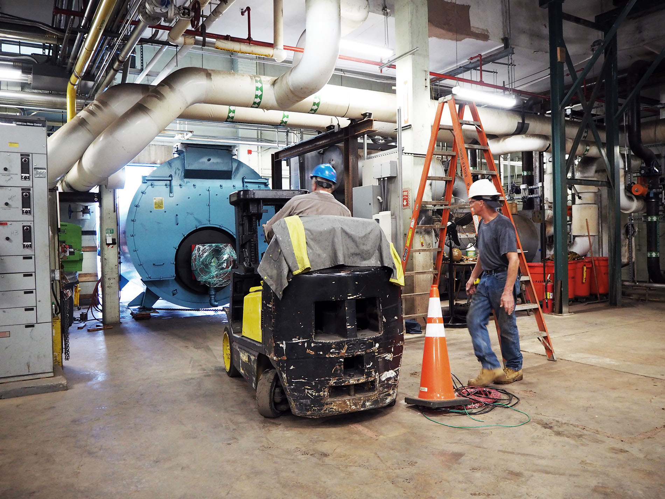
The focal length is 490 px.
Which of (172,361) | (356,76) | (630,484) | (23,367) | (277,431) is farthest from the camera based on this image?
(356,76)

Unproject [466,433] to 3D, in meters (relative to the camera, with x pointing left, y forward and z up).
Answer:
(-0.87, 3.14, -1.19)

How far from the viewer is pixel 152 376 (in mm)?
4734

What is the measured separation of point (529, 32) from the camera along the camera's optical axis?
9.20 metres

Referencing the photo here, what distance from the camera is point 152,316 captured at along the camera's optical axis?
8.69 meters

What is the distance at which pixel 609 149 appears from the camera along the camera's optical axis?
8820 millimetres

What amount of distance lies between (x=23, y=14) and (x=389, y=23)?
620 centimetres

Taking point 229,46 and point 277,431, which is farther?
point 229,46

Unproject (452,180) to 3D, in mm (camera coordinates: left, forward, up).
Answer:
(-1426, 5785, 825)

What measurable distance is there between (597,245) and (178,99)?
9544 mm

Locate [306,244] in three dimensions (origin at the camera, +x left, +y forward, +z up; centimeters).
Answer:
(17, 320, 3)

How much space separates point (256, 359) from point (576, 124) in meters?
9.70

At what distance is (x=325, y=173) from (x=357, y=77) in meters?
7.53

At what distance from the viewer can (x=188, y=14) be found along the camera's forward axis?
523cm

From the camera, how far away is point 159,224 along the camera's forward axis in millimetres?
7926

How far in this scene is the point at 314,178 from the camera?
13.1 ft

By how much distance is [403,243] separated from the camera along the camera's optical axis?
6.47 metres

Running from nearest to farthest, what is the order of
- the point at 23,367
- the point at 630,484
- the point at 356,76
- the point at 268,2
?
the point at 630,484 → the point at 23,367 → the point at 268,2 → the point at 356,76

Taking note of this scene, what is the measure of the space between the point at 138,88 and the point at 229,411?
4.53 meters

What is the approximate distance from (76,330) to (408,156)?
566 centimetres

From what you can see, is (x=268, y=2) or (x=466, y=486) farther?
(x=268, y=2)

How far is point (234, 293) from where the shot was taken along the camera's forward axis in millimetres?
4648

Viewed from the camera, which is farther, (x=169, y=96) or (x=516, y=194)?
(x=516, y=194)
